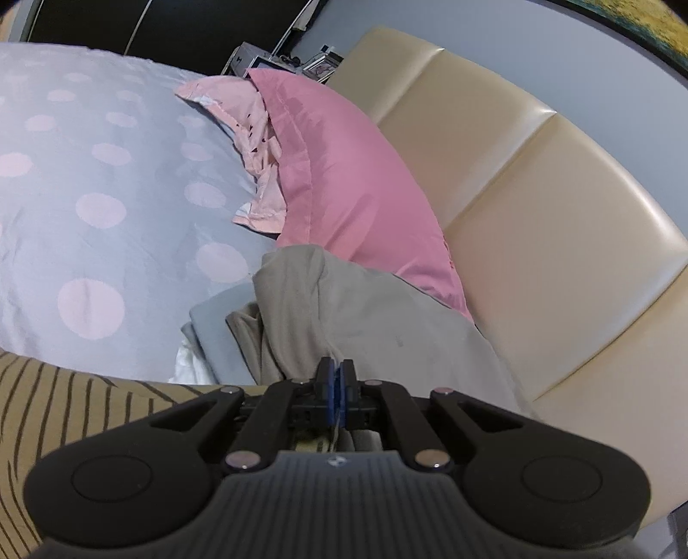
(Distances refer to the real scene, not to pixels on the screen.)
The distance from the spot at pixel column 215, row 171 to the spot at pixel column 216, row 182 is 3.9 centimetres.
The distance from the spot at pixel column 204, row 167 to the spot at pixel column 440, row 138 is 62.8 centimetres.
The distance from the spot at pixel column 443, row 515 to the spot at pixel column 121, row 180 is 49.4 centimetres.
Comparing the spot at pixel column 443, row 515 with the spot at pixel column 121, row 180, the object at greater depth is the spot at pixel column 121, row 180.
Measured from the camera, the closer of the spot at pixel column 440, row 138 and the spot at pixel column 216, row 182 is the spot at pixel column 216, row 182.
